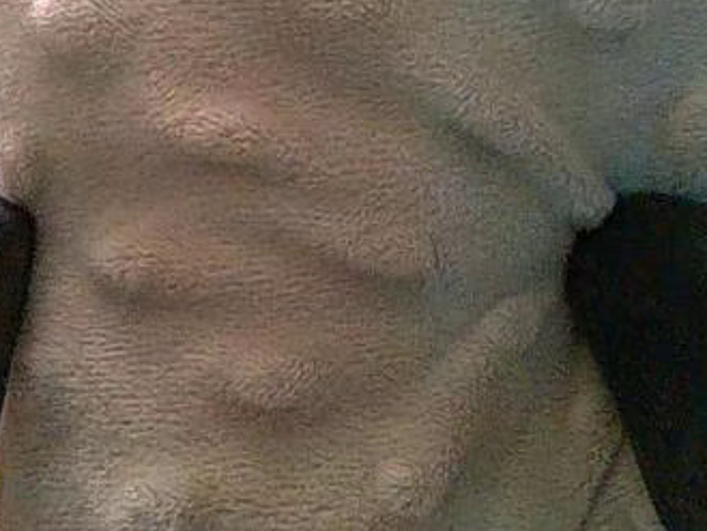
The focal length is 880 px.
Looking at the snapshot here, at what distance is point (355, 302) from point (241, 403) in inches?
0.59

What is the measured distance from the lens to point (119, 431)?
8.9 centimetres

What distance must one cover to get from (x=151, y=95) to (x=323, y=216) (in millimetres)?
20

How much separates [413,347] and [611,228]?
0.079 ft

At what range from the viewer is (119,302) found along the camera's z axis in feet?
0.289

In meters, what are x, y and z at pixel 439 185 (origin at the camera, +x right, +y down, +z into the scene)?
(0.008, -0.008, 0.087)

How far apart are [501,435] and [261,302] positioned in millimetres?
29

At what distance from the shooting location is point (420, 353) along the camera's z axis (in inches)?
3.57

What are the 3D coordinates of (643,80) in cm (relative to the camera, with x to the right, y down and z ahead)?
(2.8, -1.8, 8.7)

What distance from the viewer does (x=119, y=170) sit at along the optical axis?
0.087 metres

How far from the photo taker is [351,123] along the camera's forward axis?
8.3cm

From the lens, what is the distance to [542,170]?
89mm

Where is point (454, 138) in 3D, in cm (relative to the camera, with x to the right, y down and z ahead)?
(1.0, -1.2, 8.5)

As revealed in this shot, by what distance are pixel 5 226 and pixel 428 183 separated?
0.043 meters

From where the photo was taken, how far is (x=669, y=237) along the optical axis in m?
0.088

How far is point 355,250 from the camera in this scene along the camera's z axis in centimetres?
8.6

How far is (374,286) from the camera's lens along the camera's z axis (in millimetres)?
88

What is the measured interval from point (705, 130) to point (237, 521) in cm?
6.0
